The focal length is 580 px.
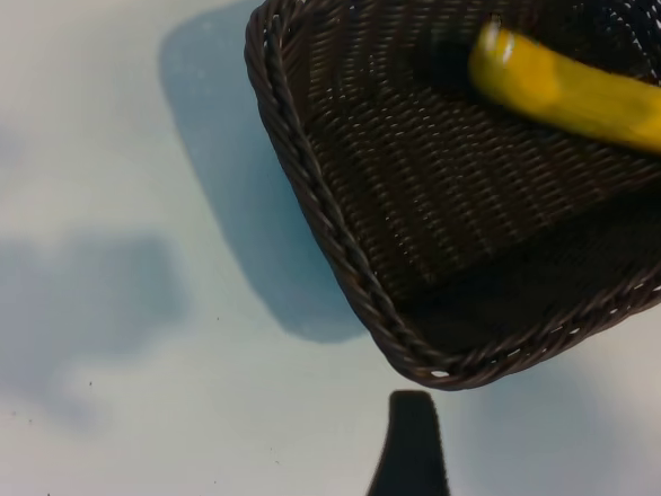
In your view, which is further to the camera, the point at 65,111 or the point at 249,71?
the point at 65,111

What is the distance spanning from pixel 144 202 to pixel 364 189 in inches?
5.11

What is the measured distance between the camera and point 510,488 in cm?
33.8

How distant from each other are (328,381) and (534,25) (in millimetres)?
276

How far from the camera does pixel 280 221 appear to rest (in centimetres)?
35.0

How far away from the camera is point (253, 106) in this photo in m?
0.36

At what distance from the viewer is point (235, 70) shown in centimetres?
36.9

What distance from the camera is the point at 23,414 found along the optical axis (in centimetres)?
30.0

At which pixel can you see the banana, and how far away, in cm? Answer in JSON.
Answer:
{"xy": [576, 91], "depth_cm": 36.2}

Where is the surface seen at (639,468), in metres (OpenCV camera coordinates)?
(0.185, 0.132, 0.356)

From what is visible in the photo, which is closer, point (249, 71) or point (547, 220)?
point (249, 71)

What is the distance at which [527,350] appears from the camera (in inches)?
9.84

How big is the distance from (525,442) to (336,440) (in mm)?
112

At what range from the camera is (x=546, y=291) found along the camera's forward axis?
293 millimetres

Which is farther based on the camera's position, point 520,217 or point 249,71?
point 520,217

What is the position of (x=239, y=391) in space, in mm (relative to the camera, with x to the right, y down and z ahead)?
(-50, 79, 323)

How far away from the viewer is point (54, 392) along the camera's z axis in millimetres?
305

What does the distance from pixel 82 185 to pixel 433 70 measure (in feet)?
0.75
